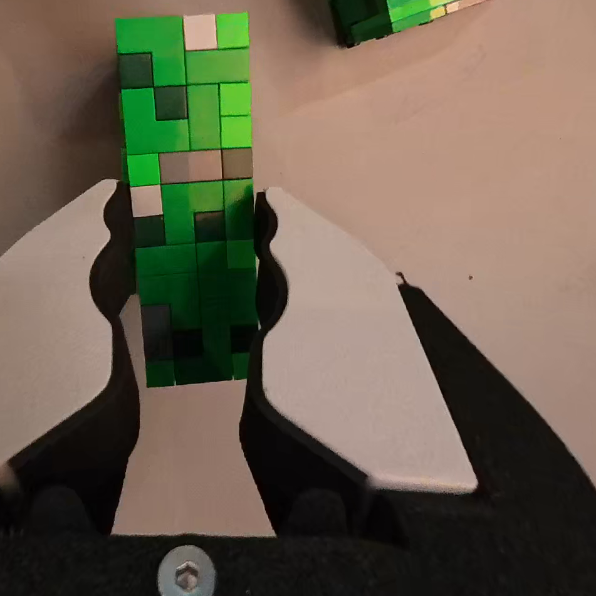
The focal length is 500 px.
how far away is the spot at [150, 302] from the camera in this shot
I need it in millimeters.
131 mm.
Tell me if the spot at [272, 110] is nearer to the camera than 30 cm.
Yes.
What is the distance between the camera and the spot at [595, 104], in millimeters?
226 mm.
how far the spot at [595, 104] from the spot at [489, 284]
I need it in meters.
0.084 m.
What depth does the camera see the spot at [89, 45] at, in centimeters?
16.4 cm.
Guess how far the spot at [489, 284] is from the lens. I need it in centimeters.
25.0 cm.
